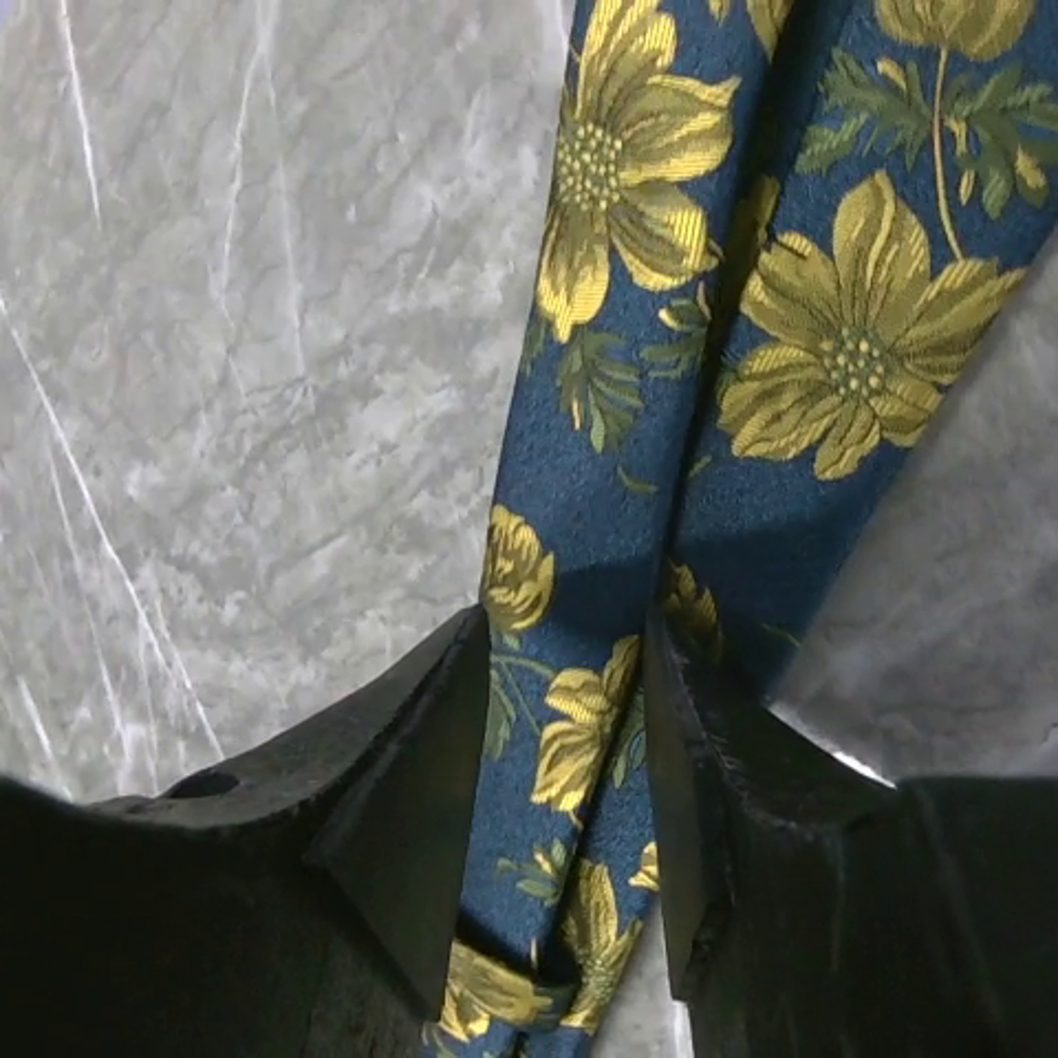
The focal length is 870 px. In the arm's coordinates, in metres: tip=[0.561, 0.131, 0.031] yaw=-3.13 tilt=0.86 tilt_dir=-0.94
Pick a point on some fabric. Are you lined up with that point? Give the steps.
Fabric: at (805, 199)
Where the gripper would land if it went straight down: (564, 631)
Offset right in the image ≈ 0.040 m
Offset up in the image ≈ 0.068 m
Image right, in the arm's axes = (cos(yaw), sin(yaw)) = (cos(-3.13), sin(-3.13)) = (-1.000, -0.012)
Image up, in the arm's axes = (-sin(yaw), cos(yaw)) = (0.012, -1.000)
Move = offset right × image right + offset up × image up = 0.040 × (-1.000, -0.012) + 0.068 × (0.012, -1.000) = (-0.039, -0.068) m
Goal = tip + move = (0.561, 0.131) + (-0.039, -0.068) = (0.522, 0.063) m
Length of the move = √((-0.039)² + (-0.068)²) = 0.078 m
Lined up (within 0.02 m)? 0.078 ≥ 0.02, so no
